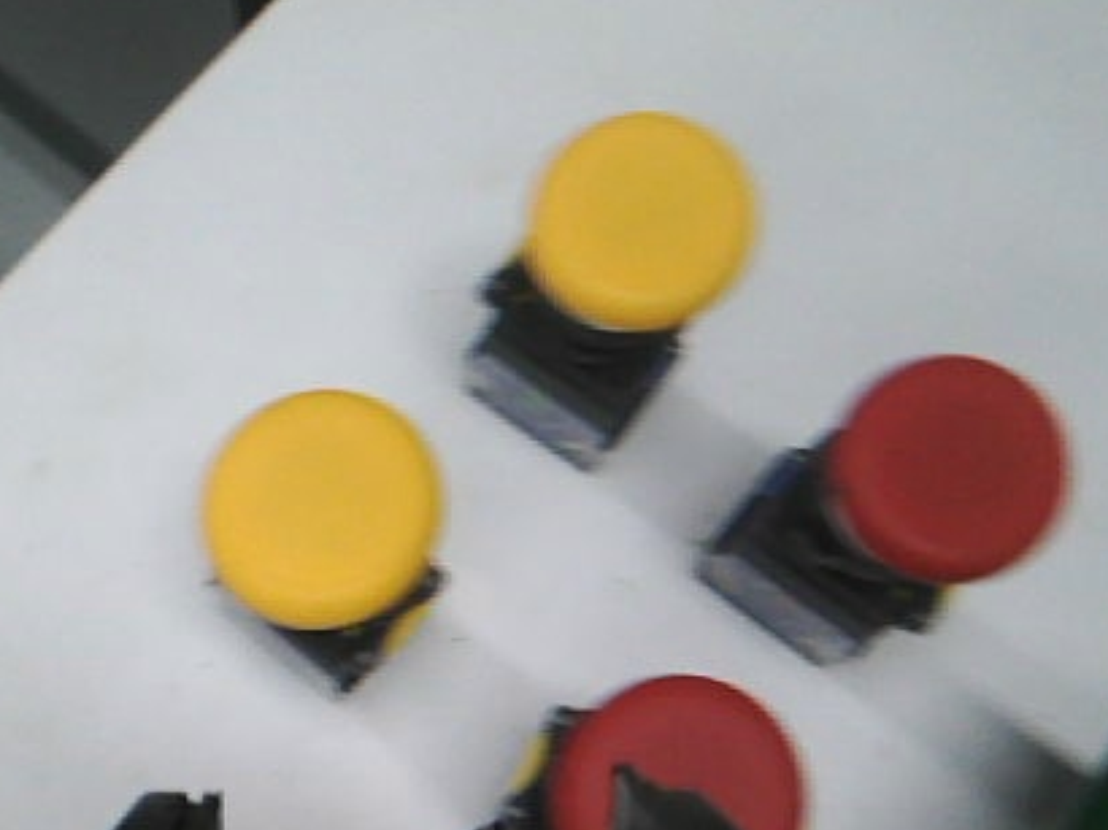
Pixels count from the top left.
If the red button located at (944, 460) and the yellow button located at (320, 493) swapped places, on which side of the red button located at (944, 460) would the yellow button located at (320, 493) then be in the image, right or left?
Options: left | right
right
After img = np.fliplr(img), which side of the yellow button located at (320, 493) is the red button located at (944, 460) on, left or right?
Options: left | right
left
